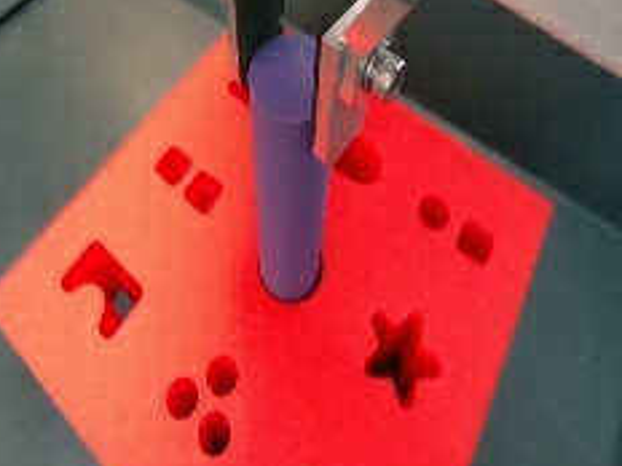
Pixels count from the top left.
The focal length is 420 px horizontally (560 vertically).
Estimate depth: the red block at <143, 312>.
21.4 centimetres
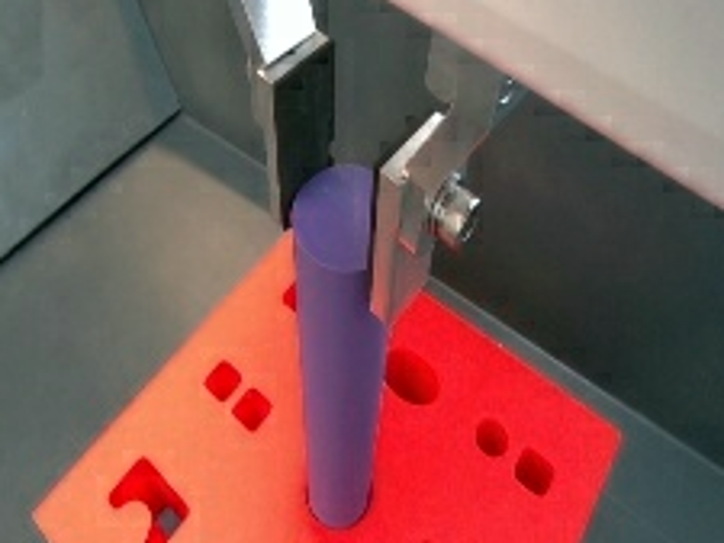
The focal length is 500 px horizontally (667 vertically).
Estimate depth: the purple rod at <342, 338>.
15.8 centimetres
